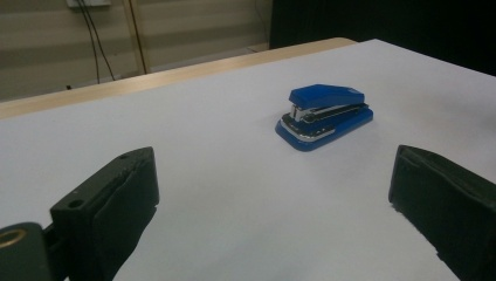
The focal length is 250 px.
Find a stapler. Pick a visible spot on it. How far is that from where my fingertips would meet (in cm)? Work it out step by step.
Where the fingertips would meet: pixel (269, 157), depth ≈ 11.4 cm
Stapler: pixel (329, 111), depth ≈ 30.1 cm
Forward = object depth - fingertip depth = 30.1 - 11.4 = 18.7 cm
Right of the fingertips ≈ 8.7 cm
Down from the fingertips ≈ -4.2 cm
Distance = √(forward² + right² + down²) = √(18.7² + 8.7² + (-4.2)²) = 21.0 cm
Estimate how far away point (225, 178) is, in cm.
24.8
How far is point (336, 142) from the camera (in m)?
0.300
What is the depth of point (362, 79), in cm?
43.8
